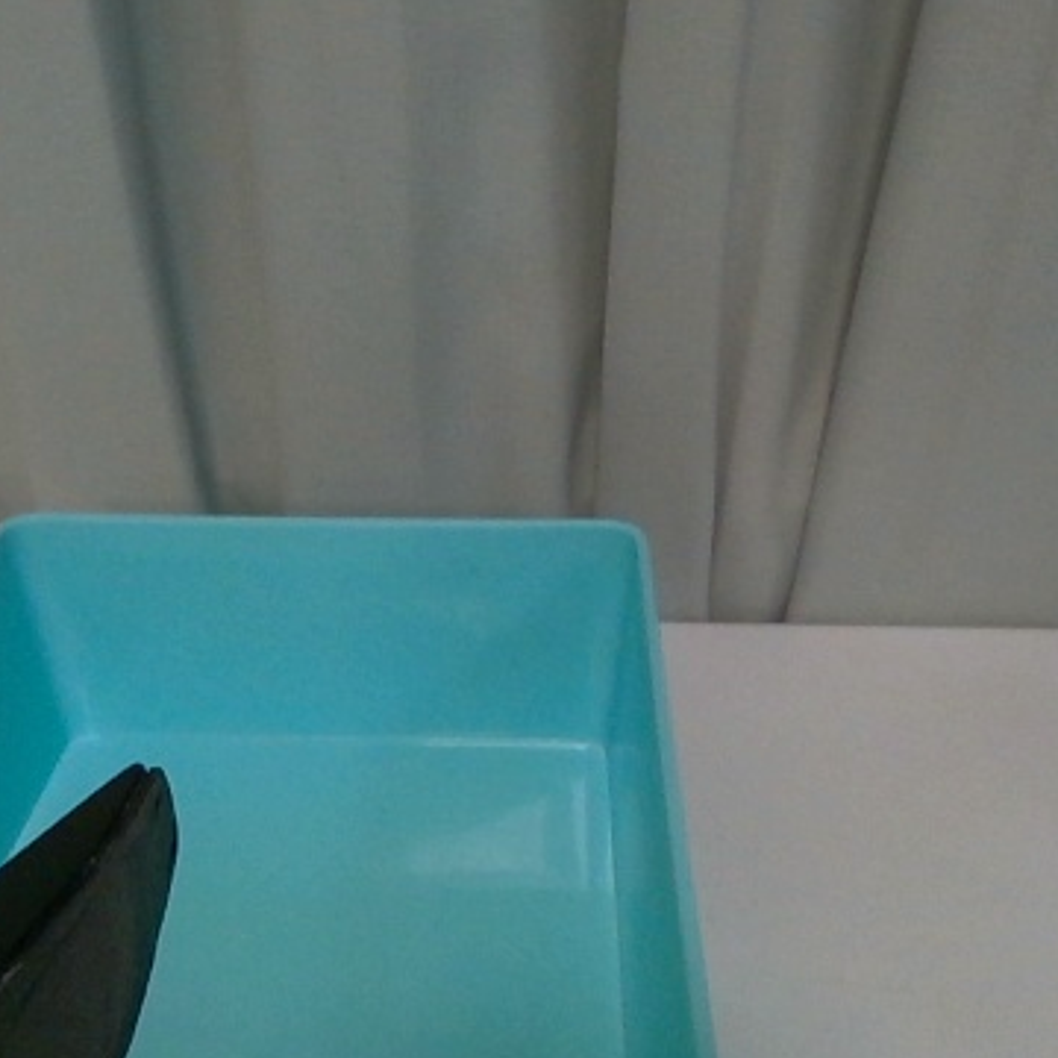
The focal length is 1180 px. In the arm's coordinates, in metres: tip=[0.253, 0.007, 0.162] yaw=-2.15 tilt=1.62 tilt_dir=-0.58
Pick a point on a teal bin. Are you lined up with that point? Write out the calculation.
Teal bin: at (677, 924)
Spot straight below the gripper: below the image
Offset right in the image ≈ 0.030 m
Offset up in the image ≈ 0.121 m
Image right, in the arm's axes = (cos(yaw), sin(yaw)) = (cos(-2.15), sin(-2.15)) = (-0.547, -0.837)
Image up, in the arm's axes = (-sin(yaw), cos(yaw)) = (0.837, -0.547)
Move = offset right * image right + offset up * image up = 0.030 * (-0.547, -0.837) + 0.121 * (0.837, -0.547) = (0.085, -0.091) m
New position = tip + move = (0.253, 0.007) + (0.085, -0.091) = (0.338, -0.084) m
Length of the move = sqrt(0.085^2 + (-0.091)^2) = 0.125 m
Lined up (within 0.02 m)? 0.125 >= 0.02, so no
